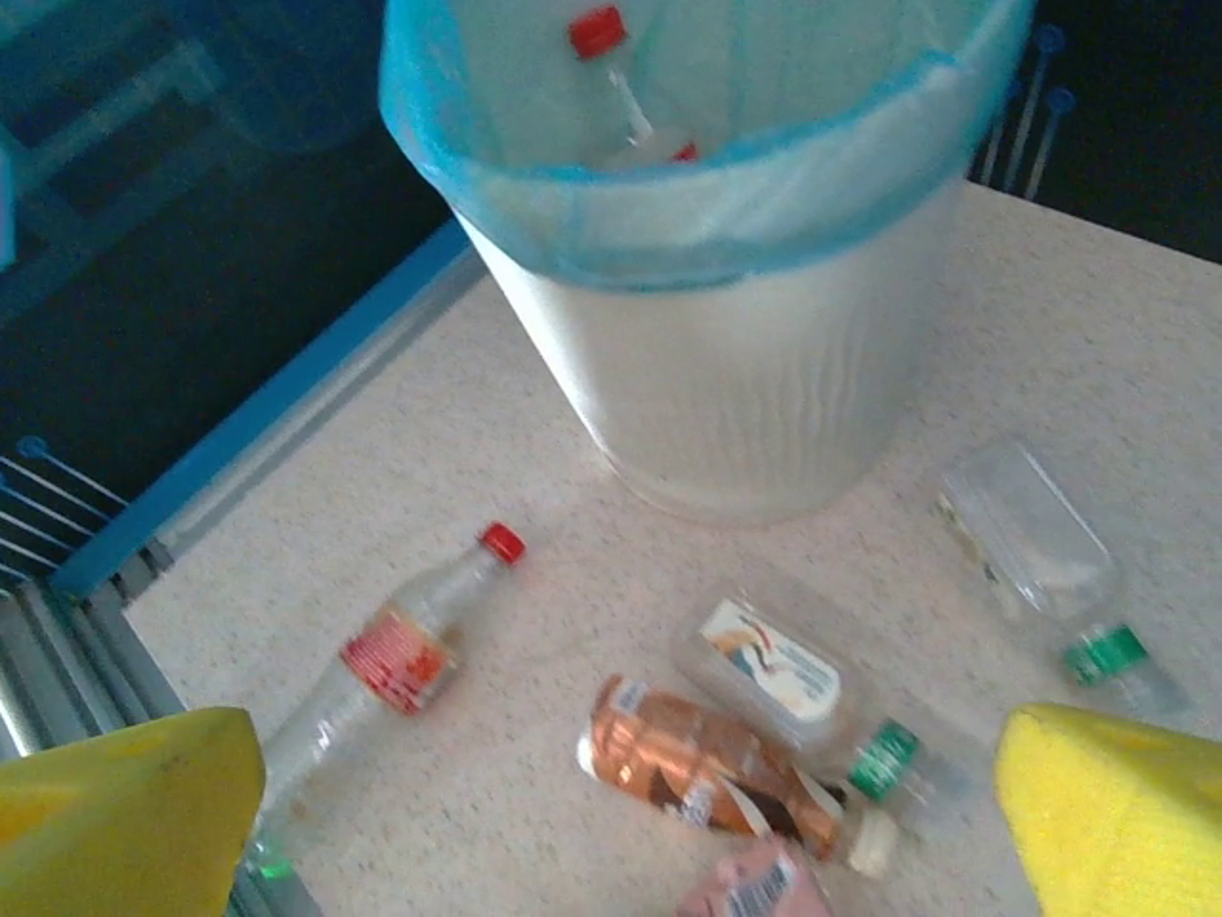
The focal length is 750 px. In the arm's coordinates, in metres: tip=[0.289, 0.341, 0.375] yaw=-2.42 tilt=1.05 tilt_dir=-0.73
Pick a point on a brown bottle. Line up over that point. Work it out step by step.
Brown bottle: at (715, 763)
Going straight down, the gripper lands at: (760, 891)
Offset right in the image ≈ -0.017 m
Offset up in the image ≈ 0.058 m
Image right, in the arm's axes = (cos(yaw), sin(yaw)) = (cos(-2.42), sin(-2.42)) = (-0.751, -0.661)
Image up, in the arm's axes = (-sin(yaw), cos(yaw)) = (0.661, -0.751)
Move = offset right × image right + offset up × image up = -0.017 × (-0.751, -0.661) + 0.058 × (0.661, -0.751) = (0.051, -0.032) m
New position = tip + move = (0.289, 0.341) + (0.051, -0.032) = (0.340, 0.309) m
Length of the move = √(0.051² + (-0.032)²) = 0.060 m
Lined up to begin with (within 0.02 m)? 0.060 ≥ 0.02, so no
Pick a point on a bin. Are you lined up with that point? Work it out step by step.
Bin: at (764, 365)
Going straight down, the gripper lands at: (760, 891)
Offset right in the image ≈ 0.031 m
Offset up in the image ≈ 0.195 m
Image right, in the arm's axes = (cos(yaw), sin(yaw)) = (cos(-2.42), sin(-2.42)) = (-0.751, -0.661)
Image up, in the arm's axes = (-sin(yaw), cos(yaw)) = (0.661, -0.751)
Move = offset right × image right + offset up × image up = 0.031 × (-0.751, -0.661) + 0.195 × (0.661, -0.751) = (0.106, -0.167) m
New position = tip + move = (0.289, 0.341) + (0.106, -0.167) = (0.395, 0.174) m
Length of the move = √(0.106² + (-0.167)²) = 0.198 m
Lined up (within 0.02 m)? 0.198 ≥ 0.02, so no
